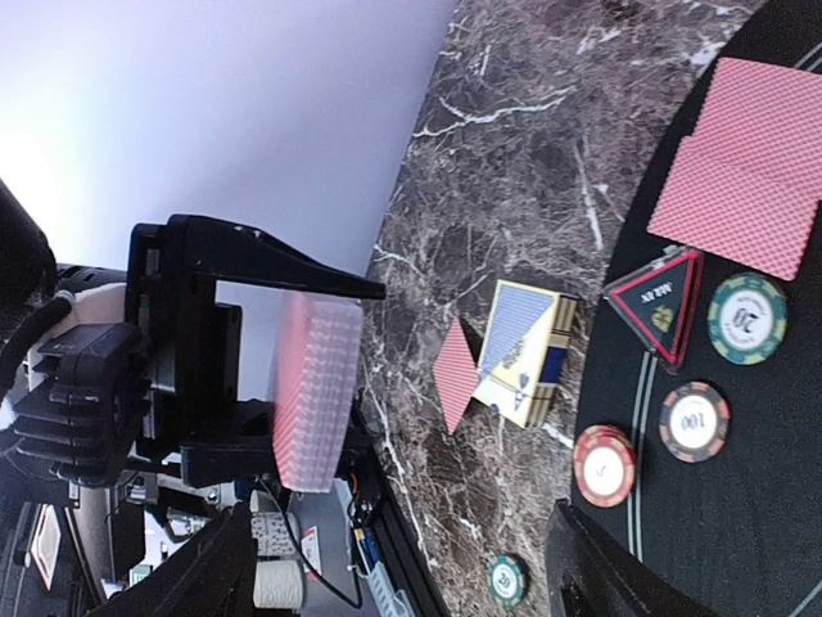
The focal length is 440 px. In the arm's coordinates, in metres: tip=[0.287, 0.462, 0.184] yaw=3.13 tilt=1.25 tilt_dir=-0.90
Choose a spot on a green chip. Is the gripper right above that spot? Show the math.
Green chip: pixel (749, 307)
Spot straight below the gripper: (709, 475)
Error right in the image ≈ 0.039 m
Error up in the image ≈ 0.070 m
Image right, in the arm's axes = (cos(yaw), sin(yaw)) = (cos(3.13), sin(3.13)) = (-1.000, 0.012)
Image up, in the arm's axes = (-sin(yaw), cos(yaw)) = (-0.012, -1.000)
Move = error right * image right + error up * image up = 0.039 * (-1.000, 0.012) + 0.070 * (-0.012, -1.000) = (-0.040, -0.070) m
Goal = tip + move = (0.287, 0.462) + (-0.040, -0.070) = (0.247, 0.392) m
Length of the move = sqrt((-0.040)^2 + (-0.070)^2) = 0.081 m
Lined up (within 0.02 m)? 0.081 >= 0.02, so no
